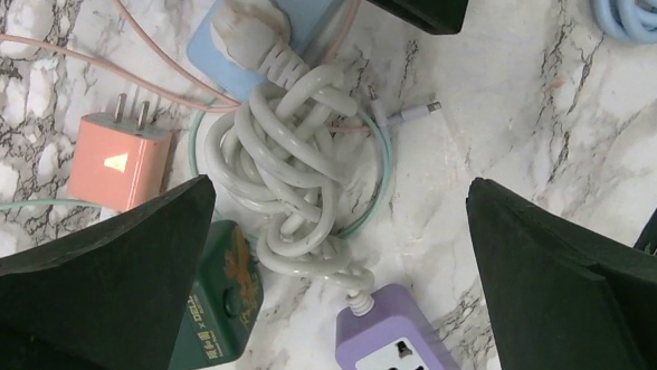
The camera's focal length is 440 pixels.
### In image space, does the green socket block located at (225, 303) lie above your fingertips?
no

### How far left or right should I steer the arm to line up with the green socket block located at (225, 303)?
2.3 inches left

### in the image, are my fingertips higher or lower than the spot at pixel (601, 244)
higher

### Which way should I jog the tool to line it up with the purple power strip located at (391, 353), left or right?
right

